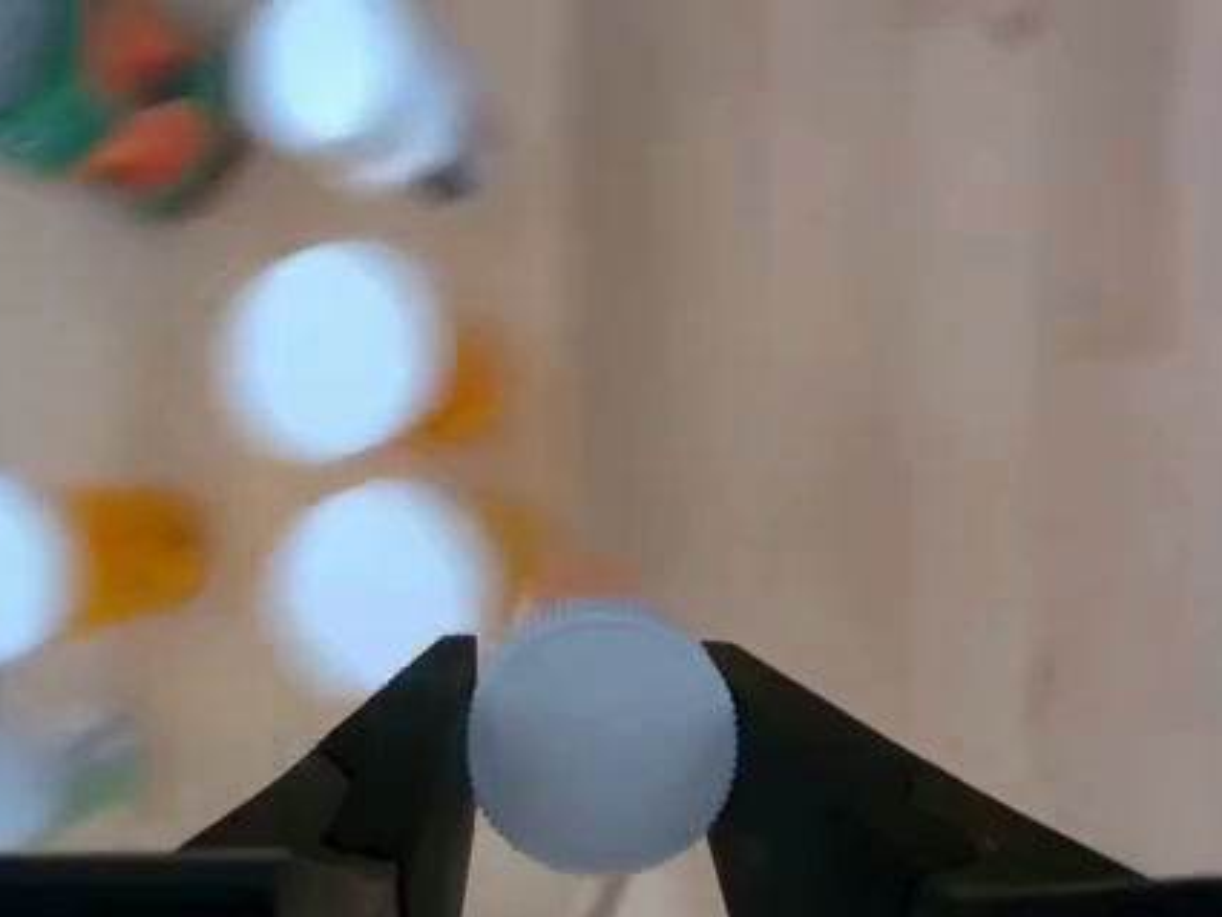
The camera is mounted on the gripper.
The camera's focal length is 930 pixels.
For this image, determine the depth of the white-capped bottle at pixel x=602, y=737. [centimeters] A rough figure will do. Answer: 9 cm.
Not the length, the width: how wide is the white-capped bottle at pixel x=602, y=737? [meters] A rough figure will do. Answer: 0.03 m.
